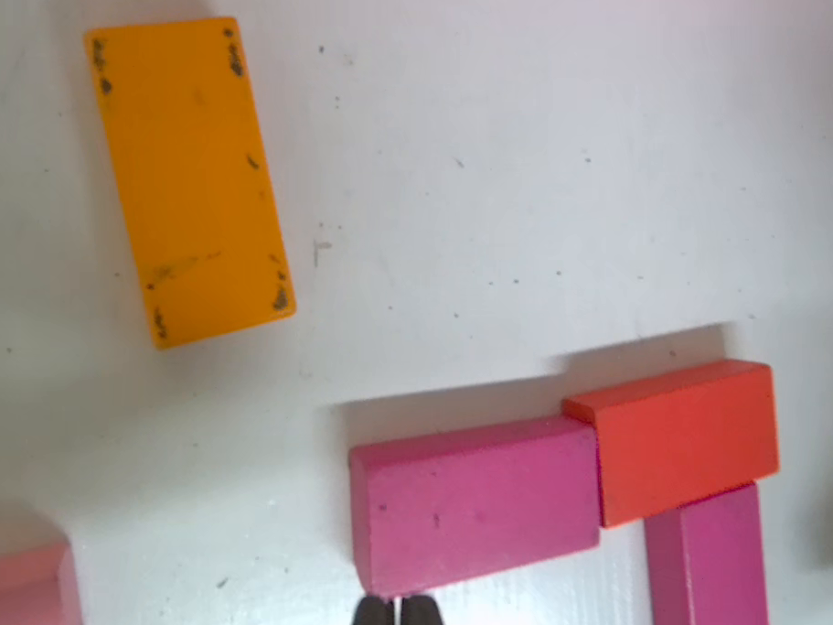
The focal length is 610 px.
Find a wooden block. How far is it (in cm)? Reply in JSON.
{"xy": [173, 73], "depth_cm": 11.6}
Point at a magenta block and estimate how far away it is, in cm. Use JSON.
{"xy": [477, 501], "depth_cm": 13.9}
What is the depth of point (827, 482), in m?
0.196
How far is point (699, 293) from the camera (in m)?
0.177
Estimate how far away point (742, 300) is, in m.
0.182
